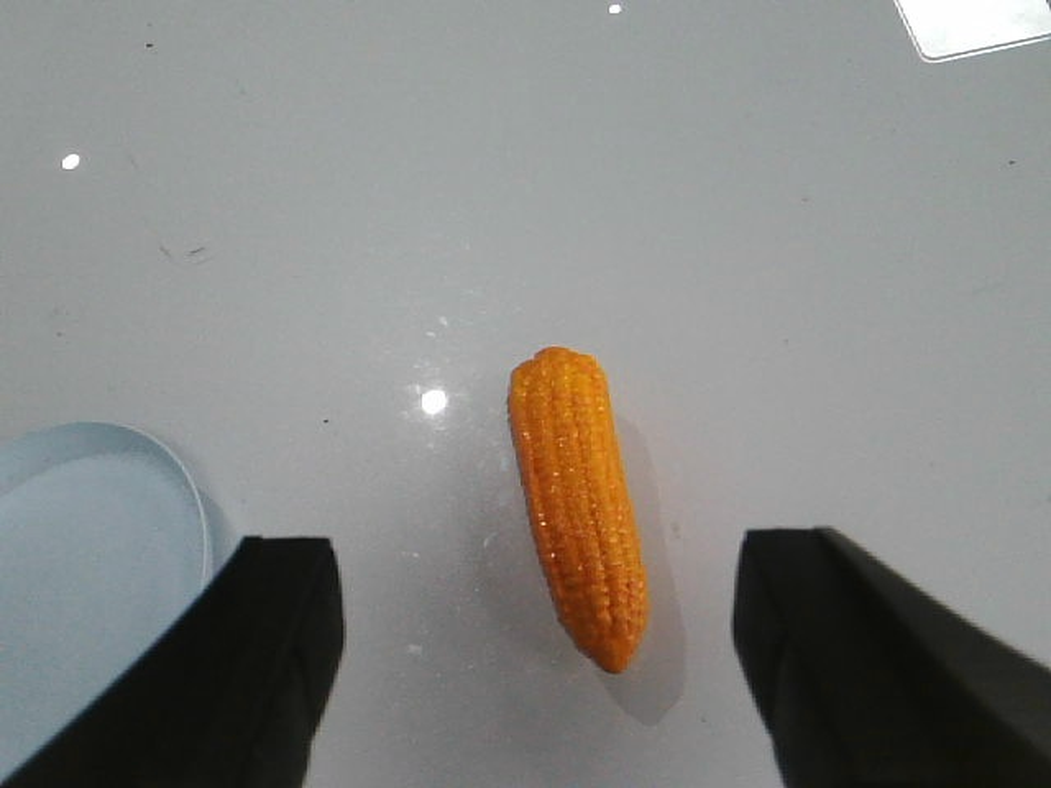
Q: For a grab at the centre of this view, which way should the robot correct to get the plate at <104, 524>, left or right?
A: left
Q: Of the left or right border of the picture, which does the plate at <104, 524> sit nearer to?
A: left
